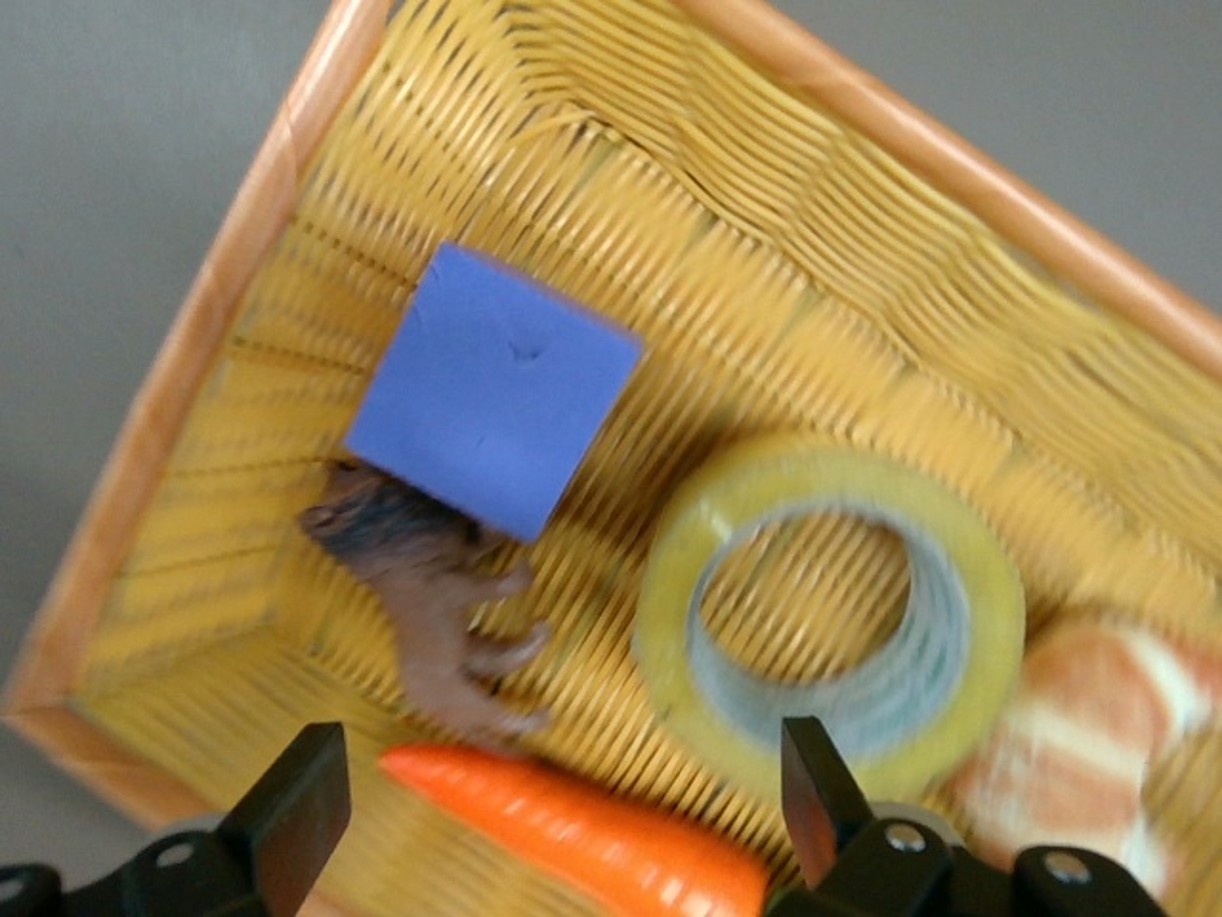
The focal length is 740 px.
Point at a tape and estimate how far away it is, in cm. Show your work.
Location: (913, 707)
Edges: (644, 580), (1014, 678)
Apparent size = √((1014 - 644)² + (678 - 580)²) = 383 px
Physical size ≈ 11.1 cm
Distance = focal length × physical size / apparent size = 740 × 11.1 / 383 = 21.4 cm
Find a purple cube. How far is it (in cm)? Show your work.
Location: (499, 381)
Edges: (436, 497), (546, 288)
Apparent size = √((546 - 436)² + (497 - 288)²) = 236 px
Physical size ≈ 6.3 cm
Distance = focal length × physical size / apparent size = 740 × 6.3 / 236 = 19.8 cm
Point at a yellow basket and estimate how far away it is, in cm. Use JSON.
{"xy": [825, 268], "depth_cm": 22.8}
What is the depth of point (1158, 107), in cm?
23.2
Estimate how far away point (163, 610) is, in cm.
23.4
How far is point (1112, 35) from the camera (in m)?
0.230
